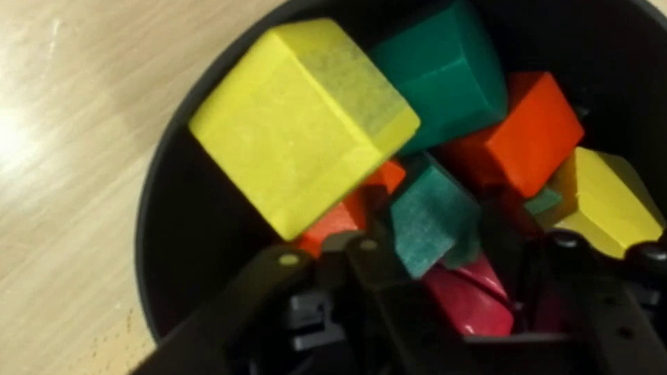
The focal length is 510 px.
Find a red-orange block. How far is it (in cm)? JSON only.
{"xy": [509, 154], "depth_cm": 15.0}
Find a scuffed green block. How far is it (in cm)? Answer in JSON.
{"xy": [435, 59], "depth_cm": 13.4}
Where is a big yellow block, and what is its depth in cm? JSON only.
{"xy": [303, 120], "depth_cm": 12.0}
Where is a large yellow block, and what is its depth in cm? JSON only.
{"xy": [608, 210], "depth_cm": 14.9}
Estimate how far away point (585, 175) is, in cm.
15.2
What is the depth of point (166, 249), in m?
0.154
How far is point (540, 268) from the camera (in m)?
0.131
